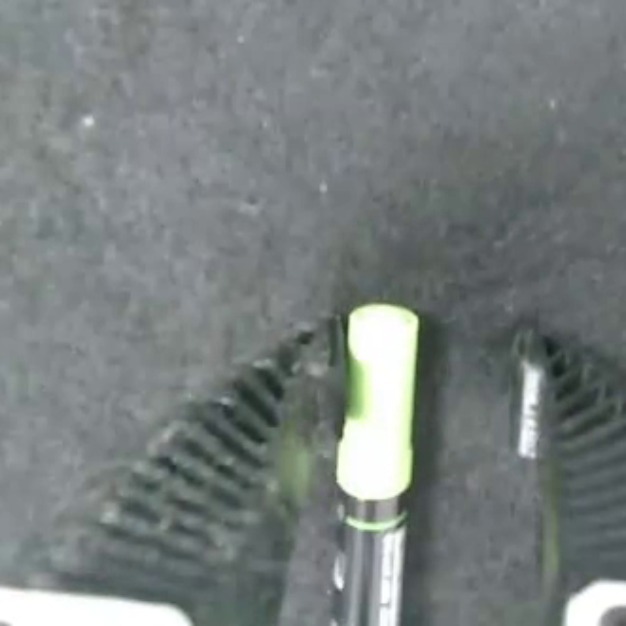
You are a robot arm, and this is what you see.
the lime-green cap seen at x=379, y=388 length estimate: 0.03 metres.
